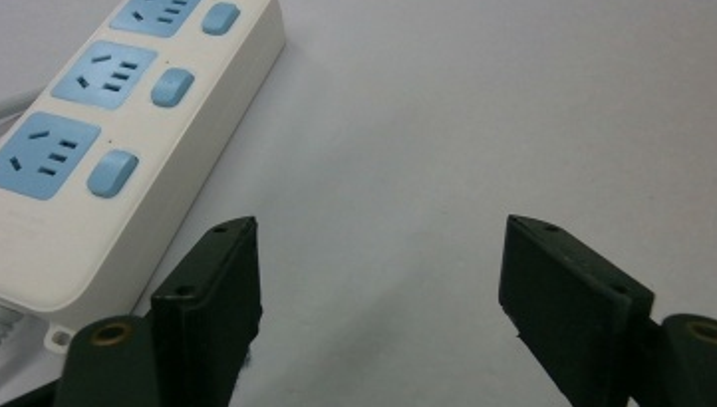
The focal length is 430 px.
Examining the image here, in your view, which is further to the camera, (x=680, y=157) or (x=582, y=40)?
(x=582, y=40)

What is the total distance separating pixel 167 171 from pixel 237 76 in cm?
5.4

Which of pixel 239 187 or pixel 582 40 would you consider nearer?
pixel 239 187

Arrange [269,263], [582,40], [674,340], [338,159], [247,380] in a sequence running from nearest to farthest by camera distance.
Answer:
[674,340]
[247,380]
[269,263]
[338,159]
[582,40]

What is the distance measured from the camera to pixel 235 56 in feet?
0.584

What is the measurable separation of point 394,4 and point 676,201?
0.527 ft

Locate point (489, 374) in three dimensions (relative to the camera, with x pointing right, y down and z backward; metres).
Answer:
(0.042, 0.055, -0.137)

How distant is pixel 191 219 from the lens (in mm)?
172

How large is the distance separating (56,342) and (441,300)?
136 millimetres

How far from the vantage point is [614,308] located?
68 millimetres

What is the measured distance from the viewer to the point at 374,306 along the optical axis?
5.93 inches

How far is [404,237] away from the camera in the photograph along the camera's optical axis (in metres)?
0.164

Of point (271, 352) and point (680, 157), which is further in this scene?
point (680, 157)

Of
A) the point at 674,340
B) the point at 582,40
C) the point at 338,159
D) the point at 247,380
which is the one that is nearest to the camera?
the point at 674,340

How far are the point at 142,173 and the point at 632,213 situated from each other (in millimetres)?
181

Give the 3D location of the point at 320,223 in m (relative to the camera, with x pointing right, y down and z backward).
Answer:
(-0.015, 0.008, -0.168)

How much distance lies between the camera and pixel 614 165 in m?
0.176

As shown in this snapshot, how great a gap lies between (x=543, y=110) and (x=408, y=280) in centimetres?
10.0

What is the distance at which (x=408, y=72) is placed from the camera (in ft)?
0.679

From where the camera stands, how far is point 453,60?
0.209m

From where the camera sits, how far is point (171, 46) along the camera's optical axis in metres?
0.181

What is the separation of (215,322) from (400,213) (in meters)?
0.107

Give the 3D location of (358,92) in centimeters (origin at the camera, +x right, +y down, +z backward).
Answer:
(0.0, -5.2, -20.2)
